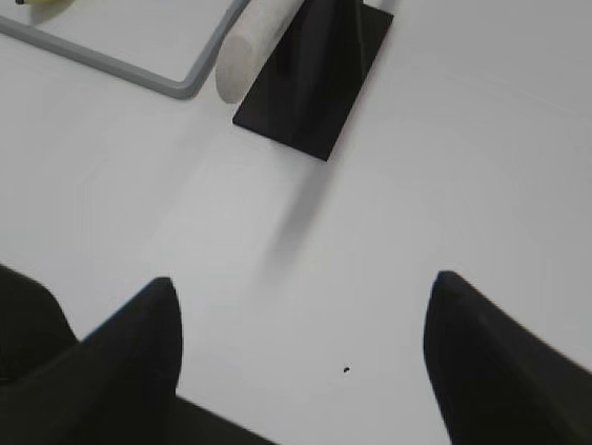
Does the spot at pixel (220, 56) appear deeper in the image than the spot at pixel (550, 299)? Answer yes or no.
No.
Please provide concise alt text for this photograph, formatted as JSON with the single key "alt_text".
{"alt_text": "View past two dark, blurred gripper fingers towards a black rectangular base, a pale cylindrical object and part of a grey-rimmed item on a white surface."}
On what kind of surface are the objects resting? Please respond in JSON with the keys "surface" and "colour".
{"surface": "flat, smooth tabletop or similar surface", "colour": "white"}
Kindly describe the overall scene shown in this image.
The image shows a largely empty white surface, with a few objects partly visible along the upper edge. These include a black object with a flat rectangular base, a pale rounded cylindrical object, and the corner of a grey-rimmed item with something yellow on it. Dark, out-of-focus gripper fingers appear in the lower part of the frame, and there is a small dark speck on the surface between them.
